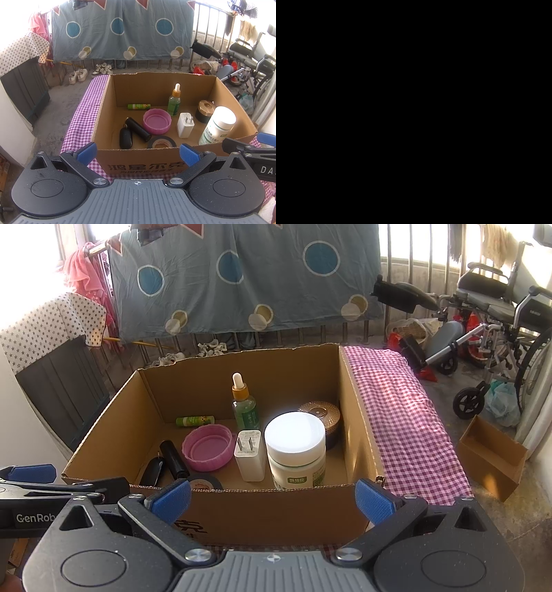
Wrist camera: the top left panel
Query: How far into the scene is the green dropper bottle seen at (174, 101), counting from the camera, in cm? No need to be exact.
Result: 31
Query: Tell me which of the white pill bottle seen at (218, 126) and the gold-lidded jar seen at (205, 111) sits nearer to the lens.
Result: white pill bottle
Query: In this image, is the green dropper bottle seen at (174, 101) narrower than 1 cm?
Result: no
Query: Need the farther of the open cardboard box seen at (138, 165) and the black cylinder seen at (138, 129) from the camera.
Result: black cylinder
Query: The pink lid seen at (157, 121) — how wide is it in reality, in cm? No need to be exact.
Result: 7
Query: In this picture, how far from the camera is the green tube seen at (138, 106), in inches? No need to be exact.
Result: 14
